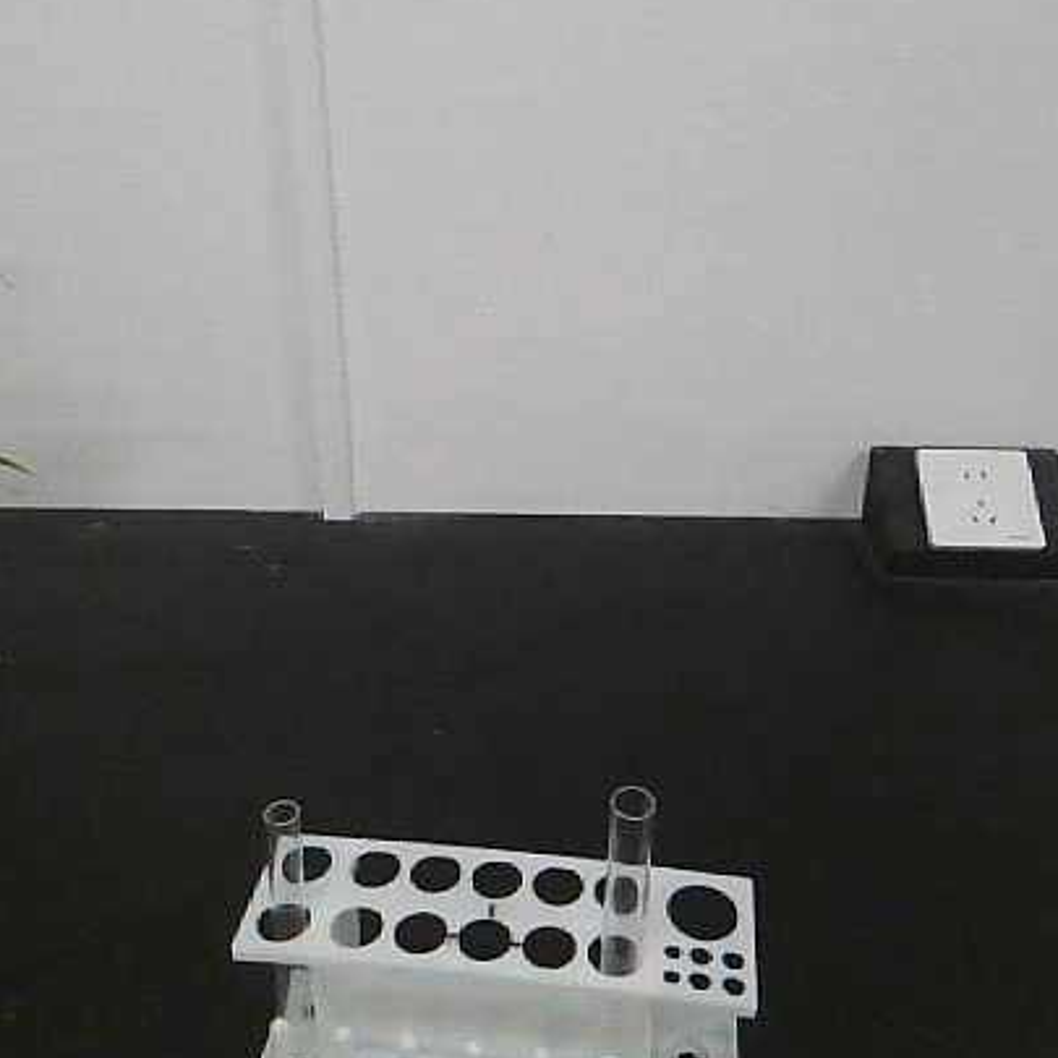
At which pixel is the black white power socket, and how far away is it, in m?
(933, 513), 0.987 m
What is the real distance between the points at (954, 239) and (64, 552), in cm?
74.2
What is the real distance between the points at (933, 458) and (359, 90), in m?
0.523
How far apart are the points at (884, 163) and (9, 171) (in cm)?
65.4
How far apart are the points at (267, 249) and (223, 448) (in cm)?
17.6
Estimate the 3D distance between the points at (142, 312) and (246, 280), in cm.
8.9
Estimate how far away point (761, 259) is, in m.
0.972
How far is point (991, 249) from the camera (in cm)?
97.1
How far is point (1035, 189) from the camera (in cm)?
95.4
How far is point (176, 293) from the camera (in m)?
1.001
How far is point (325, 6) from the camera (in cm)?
90.4
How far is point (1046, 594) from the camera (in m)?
0.977
